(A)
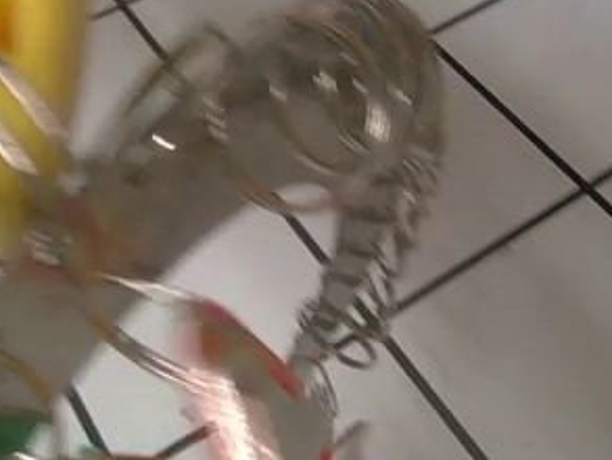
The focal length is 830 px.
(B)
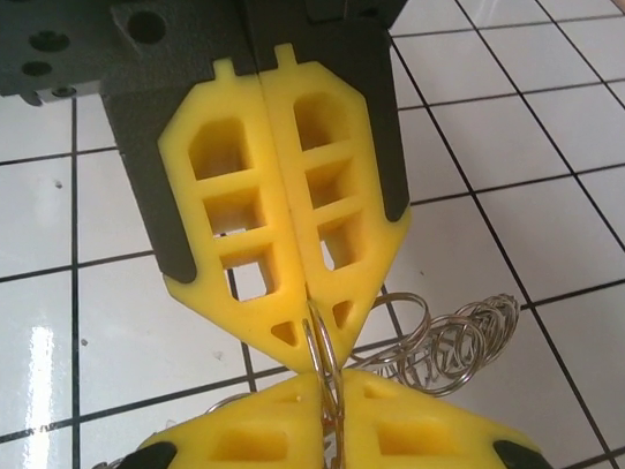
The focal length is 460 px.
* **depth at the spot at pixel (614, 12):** 52 centimetres
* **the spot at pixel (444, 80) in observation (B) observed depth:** 43 centimetres
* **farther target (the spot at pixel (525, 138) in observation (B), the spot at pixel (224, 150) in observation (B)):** the spot at pixel (525, 138) in observation (B)
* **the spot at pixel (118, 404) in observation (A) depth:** 28 centimetres
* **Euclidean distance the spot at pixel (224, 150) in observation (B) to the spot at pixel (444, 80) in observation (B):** 39 centimetres
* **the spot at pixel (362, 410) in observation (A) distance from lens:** 27 centimetres
